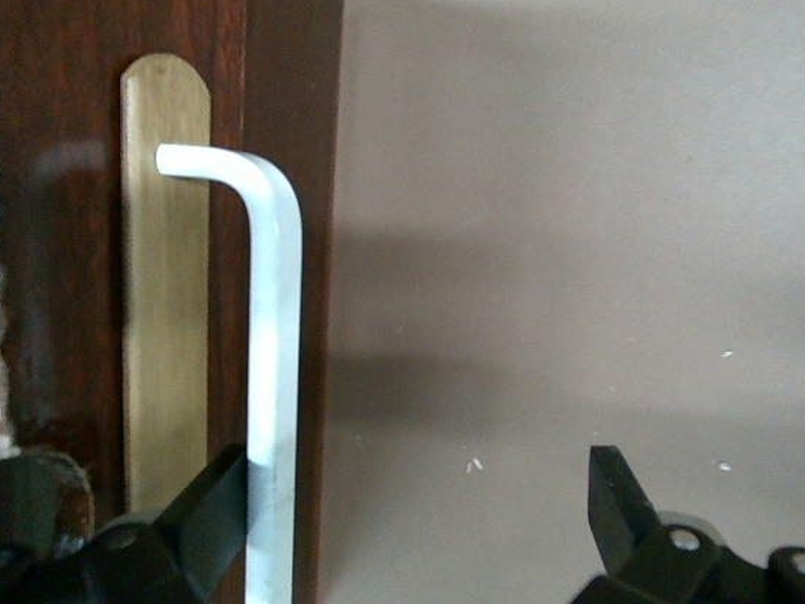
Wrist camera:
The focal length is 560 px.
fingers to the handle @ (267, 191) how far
0.092 meters

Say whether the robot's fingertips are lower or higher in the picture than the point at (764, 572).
higher

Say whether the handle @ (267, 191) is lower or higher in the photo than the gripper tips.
higher

